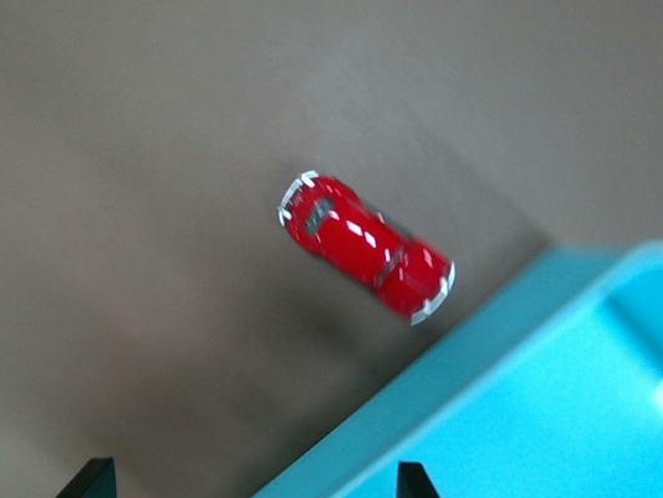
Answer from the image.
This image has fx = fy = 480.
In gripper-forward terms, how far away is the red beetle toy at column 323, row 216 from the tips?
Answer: 14.1 cm along the approach axis.
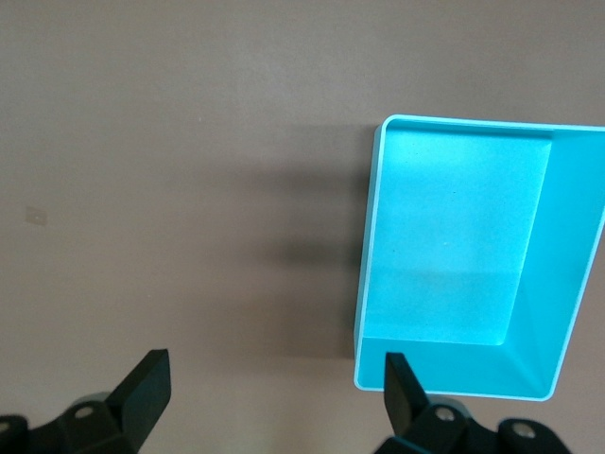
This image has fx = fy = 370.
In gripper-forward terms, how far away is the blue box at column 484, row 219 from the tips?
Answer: 32.7 cm along the approach axis.
